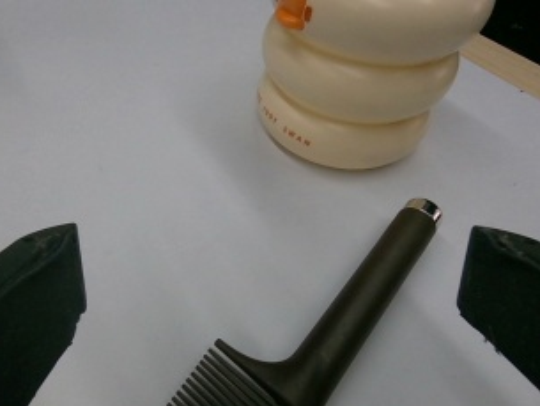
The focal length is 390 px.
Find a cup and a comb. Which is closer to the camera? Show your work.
Cup: at (367, 80), depth ≈ 17.3 cm
Comb: at (340, 327), depth ≈ 14.7 cm
Depths: 14.7 < 17.3
Closer: comb
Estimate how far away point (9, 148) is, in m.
0.224
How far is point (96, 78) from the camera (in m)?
0.274
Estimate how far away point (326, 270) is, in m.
0.180
